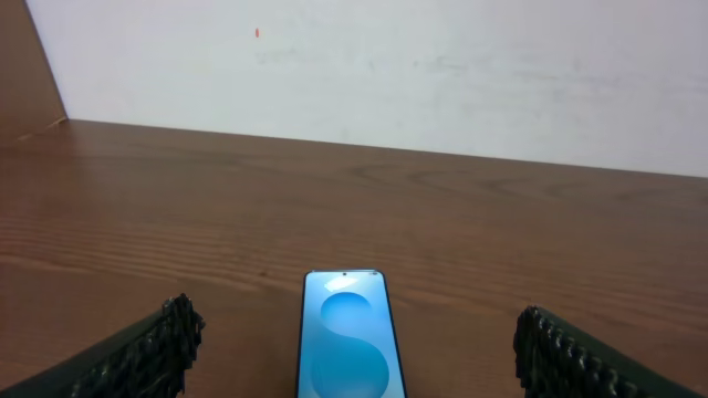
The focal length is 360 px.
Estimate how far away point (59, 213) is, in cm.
39.8
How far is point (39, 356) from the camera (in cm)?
25.5
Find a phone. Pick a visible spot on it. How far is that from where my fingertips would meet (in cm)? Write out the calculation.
Where the fingertips would meet: at (353, 326), depth ≈ 9.5 cm
Phone: at (347, 357), depth ≈ 26.2 cm
Ahead = object depth - fingertip depth = 26.2 - 9.5 = 16.7 cm
Right of the fingertips ≈ -0.6 cm
Down from the fingertips ≈ 8.2 cm
Total distance = √(ahead² + right² + down²) = √(16.7² + (-0.6)² + 8.2²) = 18.6 cm
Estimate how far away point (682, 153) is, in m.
0.59
